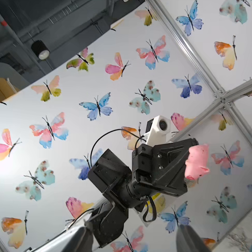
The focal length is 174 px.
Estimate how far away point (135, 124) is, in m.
0.763
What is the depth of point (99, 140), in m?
0.743
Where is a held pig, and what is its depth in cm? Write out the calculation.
Location: (197, 161)
Endpoints: (185, 163), (206, 163)
Apparent size = 206 - 185 = 21 px
Actual size ~ 2.7 cm
Depth = focal length * actual size / apparent size = 174 * 2.7 / 21 = 22.4 cm
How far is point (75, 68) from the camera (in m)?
0.764
